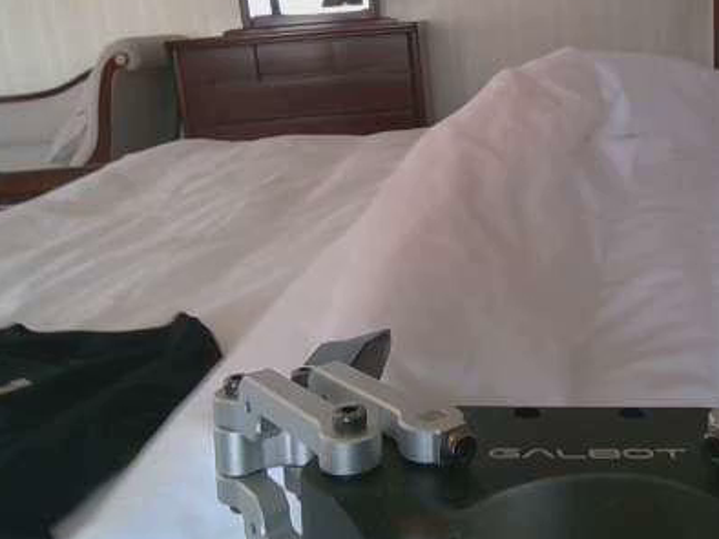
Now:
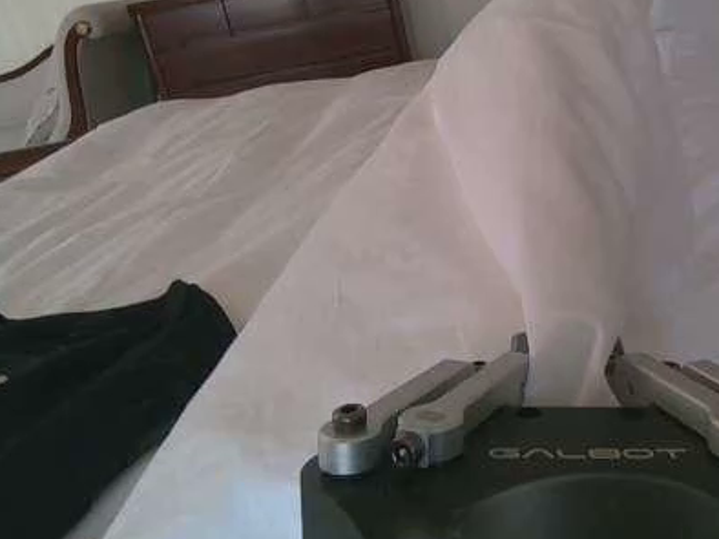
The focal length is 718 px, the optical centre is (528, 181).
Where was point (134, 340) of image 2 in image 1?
[138, 361]
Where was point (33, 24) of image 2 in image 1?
[74, 48]
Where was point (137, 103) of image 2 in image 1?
[162, 137]
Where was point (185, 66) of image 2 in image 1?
[211, 104]
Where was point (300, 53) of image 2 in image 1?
[321, 103]
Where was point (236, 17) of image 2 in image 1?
[265, 63]
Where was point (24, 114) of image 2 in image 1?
[52, 132]
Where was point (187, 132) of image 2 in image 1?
[205, 172]
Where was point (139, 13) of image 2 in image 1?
[176, 50]
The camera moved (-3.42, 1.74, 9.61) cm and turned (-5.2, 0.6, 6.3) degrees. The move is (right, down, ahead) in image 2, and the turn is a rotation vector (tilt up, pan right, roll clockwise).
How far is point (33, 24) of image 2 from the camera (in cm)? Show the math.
Same point in image 1: (74, 48)
Lens distortion: small
Without the rotation = (74, 48) rotated by (5.2, -0.6, -6.3) degrees = (39, 31)
Parallax in y = 31 - 24 = 7 px, too small to triangulate
Estimated depth: about 349.5 cm
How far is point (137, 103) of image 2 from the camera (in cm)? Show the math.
Same point in image 1: (162, 137)
Lens distortion: small
Without the rotation = (162, 137) rotated by (5.2, -0.6, -6.3) degrees = (144, 112)
Parallax in y = 112 - 103 = 9 px, too small to triangulate
Estimated depth: about 336.1 cm
